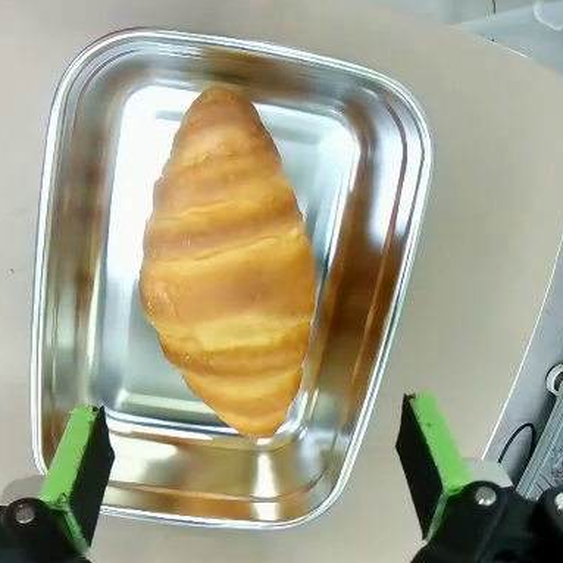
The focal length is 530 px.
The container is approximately 12.7cm in width.
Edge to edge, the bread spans 6.3cm.
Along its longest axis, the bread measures 12.2cm.
